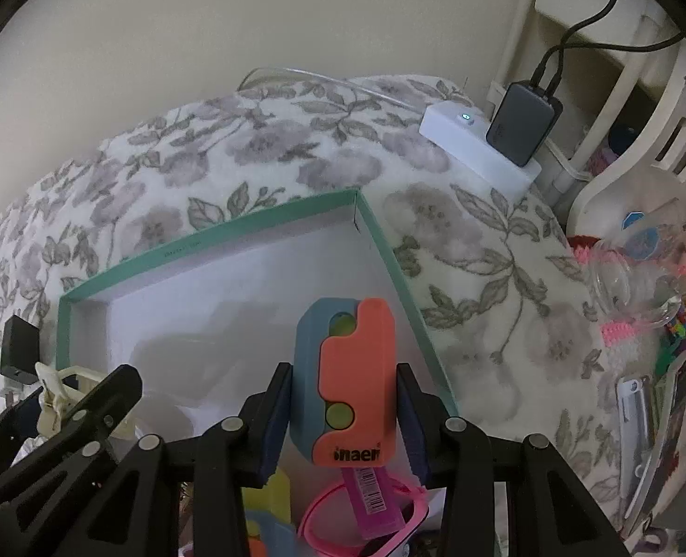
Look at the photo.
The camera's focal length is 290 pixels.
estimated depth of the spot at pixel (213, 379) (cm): 14.0
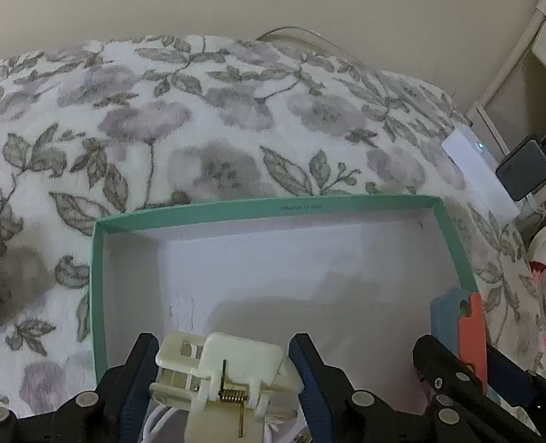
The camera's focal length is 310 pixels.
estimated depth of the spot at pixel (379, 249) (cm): 19.7
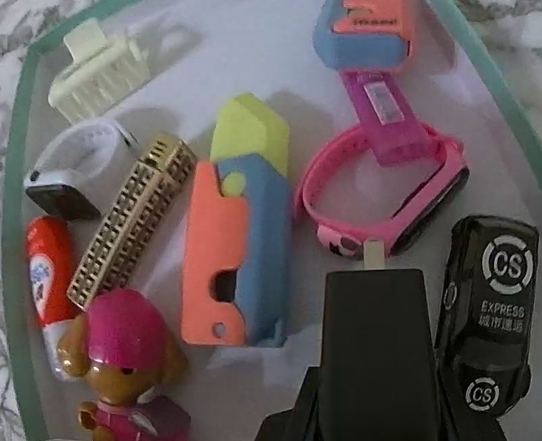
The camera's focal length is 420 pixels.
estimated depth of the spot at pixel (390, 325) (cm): 9.3
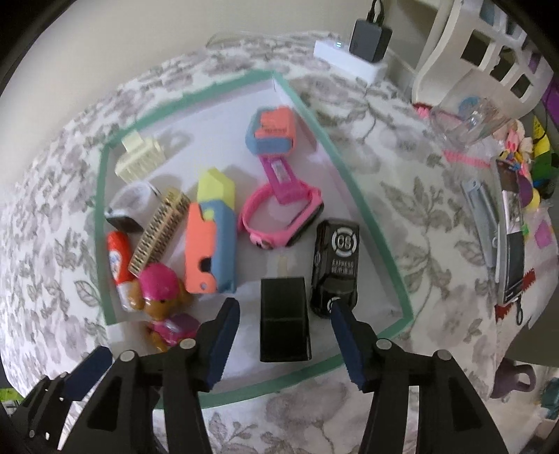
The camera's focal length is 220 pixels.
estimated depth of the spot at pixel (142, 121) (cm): 17.8
